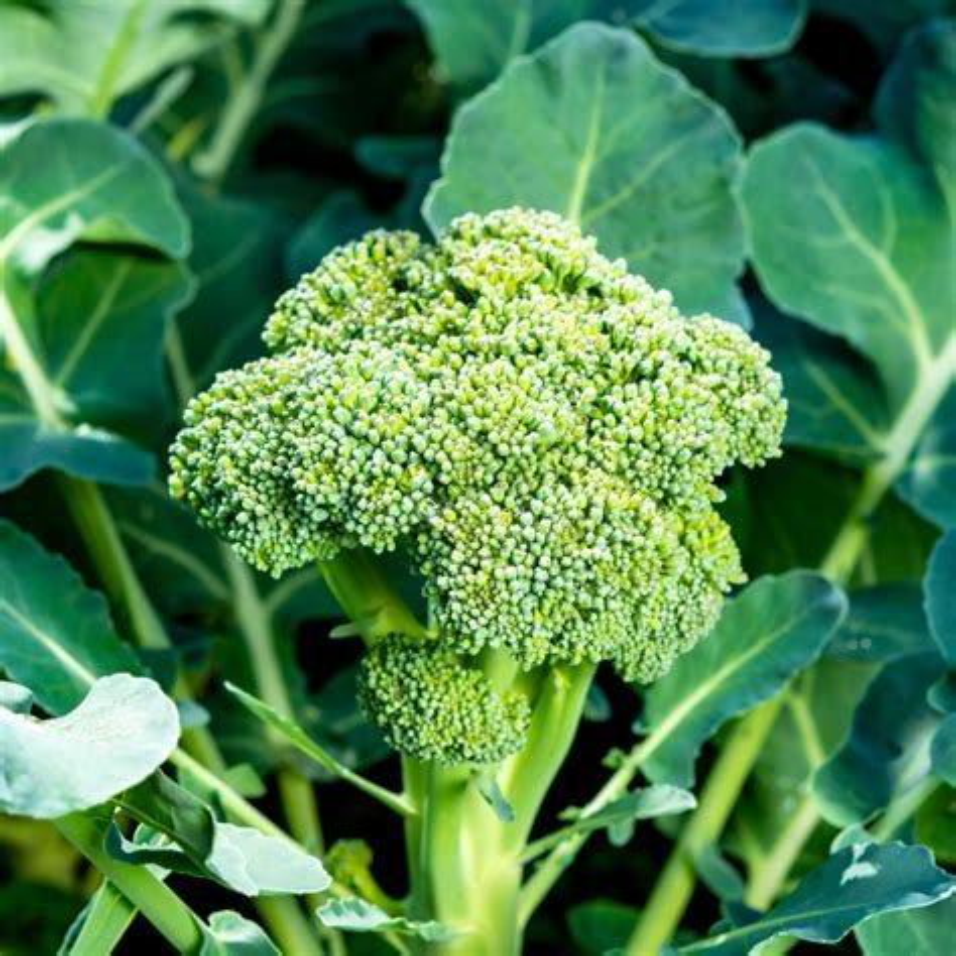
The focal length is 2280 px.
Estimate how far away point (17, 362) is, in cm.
62.5
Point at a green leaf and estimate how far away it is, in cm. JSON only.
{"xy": [608, 162], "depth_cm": 60.0}
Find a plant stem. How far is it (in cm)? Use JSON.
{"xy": [273, 694], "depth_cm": 64.2}
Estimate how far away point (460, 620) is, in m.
0.486
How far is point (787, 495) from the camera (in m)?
0.660
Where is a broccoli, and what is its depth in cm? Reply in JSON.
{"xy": [493, 456], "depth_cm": 48.9}
